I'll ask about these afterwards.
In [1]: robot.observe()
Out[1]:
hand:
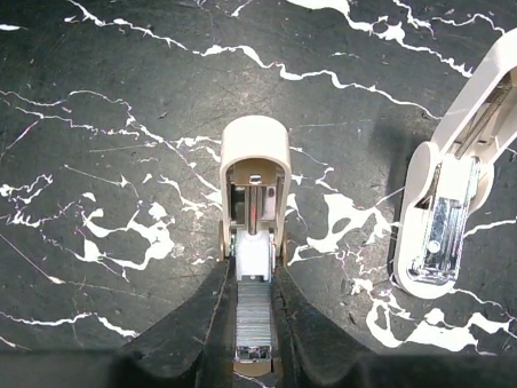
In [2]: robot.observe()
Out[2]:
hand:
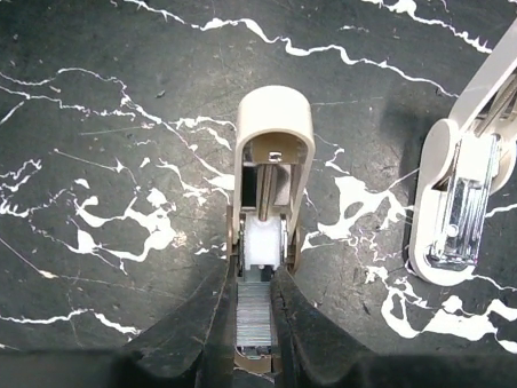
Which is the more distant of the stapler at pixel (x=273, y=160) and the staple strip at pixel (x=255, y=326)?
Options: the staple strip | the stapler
the staple strip
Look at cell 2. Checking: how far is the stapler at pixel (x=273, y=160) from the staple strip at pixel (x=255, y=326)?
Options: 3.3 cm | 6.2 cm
6.2 cm
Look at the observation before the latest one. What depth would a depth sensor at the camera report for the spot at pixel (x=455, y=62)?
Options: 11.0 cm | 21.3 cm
21.3 cm
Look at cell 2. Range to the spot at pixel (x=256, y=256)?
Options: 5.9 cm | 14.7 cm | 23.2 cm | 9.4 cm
14.7 cm
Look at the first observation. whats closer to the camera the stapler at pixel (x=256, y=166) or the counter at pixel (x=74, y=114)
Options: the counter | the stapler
the stapler
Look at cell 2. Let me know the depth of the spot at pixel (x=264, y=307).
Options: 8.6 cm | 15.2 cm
15.2 cm
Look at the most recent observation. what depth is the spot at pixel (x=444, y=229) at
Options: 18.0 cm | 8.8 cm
18.0 cm
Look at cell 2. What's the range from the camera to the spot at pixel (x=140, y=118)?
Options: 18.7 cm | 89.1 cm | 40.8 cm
18.7 cm
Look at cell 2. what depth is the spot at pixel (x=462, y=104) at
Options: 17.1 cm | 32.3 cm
17.1 cm
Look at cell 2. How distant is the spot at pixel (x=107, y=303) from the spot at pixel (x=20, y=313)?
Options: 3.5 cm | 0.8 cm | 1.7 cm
3.5 cm
